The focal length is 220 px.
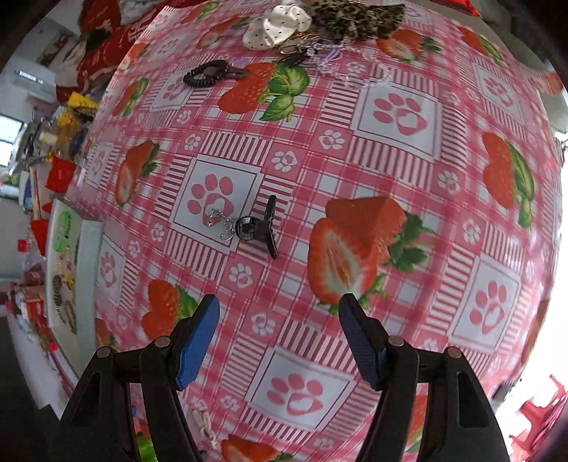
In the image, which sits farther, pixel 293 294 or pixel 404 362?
pixel 293 294

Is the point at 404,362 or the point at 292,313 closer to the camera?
the point at 404,362

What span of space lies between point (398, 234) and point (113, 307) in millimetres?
314

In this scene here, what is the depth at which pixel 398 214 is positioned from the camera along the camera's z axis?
5.36 inches

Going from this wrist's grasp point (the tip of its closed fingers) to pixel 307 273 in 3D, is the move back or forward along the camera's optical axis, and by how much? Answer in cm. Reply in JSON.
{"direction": "forward", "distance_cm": 2.2}

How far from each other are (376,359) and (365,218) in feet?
0.328

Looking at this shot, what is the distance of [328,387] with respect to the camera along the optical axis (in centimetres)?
14.0

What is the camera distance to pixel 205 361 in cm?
17.0

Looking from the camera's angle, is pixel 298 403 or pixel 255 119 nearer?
pixel 298 403

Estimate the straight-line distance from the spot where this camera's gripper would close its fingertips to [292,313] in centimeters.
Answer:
2.9

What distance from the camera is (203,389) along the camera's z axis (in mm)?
169

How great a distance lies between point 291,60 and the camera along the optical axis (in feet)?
0.538

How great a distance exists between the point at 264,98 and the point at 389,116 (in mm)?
112

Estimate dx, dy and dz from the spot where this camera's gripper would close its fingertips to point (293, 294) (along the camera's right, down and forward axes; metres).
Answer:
(0.009, 0.001, 0.024)

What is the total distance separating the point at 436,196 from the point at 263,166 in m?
0.136

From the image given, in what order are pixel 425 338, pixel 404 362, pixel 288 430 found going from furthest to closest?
pixel 288 430 > pixel 425 338 > pixel 404 362

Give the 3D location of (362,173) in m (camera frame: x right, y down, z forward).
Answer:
(0.061, -0.050, 0.145)

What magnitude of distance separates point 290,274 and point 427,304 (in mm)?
104

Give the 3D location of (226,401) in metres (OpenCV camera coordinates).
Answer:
(-0.049, 0.150, 0.163)

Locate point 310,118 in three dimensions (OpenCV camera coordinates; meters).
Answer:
(0.026, -0.102, 0.158)

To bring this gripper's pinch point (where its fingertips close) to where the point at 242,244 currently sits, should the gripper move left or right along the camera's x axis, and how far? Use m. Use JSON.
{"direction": "left", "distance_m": 0.028}

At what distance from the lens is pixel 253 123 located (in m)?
0.170

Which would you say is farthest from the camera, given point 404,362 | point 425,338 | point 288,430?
point 288,430

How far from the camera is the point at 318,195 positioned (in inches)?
6.02

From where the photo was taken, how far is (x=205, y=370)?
169 millimetres

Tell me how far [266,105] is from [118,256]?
22.8cm

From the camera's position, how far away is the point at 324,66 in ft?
0.505
